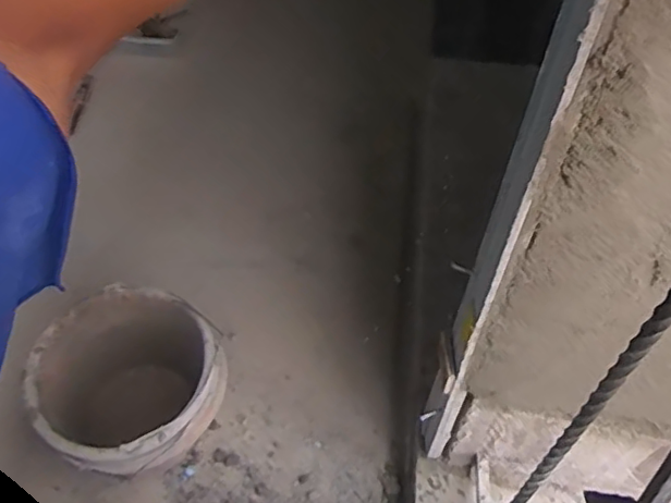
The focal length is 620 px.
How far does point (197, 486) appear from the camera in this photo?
0.943m

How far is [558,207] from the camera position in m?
0.509

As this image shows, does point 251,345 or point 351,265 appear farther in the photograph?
point 351,265

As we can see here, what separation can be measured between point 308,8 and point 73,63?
5.378 feet

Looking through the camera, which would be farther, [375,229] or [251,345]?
[375,229]

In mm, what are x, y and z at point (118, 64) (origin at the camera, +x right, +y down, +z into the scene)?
(-549, -472, 1579)

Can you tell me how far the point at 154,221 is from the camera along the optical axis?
4.072 ft

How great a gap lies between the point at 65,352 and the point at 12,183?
2.340 ft

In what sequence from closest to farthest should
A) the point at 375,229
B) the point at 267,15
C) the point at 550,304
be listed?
the point at 550,304
the point at 375,229
the point at 267,15

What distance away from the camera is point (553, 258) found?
55.6cm

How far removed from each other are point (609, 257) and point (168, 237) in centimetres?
88.9

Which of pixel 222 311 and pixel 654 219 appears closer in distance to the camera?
pixel 654 219

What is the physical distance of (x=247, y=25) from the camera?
5.632ft

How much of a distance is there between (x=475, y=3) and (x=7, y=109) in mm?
1518

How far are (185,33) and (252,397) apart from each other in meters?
1.100

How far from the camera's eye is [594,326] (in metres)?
0.601

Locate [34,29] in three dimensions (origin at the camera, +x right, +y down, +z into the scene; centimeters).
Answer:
(-12.7, -9.4, 26.4)

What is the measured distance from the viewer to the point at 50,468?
3.035 ft

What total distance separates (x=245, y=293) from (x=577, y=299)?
2.307ft

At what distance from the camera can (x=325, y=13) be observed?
1785 mm

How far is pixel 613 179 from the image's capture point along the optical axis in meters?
0.475

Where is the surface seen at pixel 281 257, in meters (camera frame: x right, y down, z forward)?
(-0.105, 0.012, 1.219)

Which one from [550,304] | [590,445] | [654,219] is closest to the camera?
[654,219]
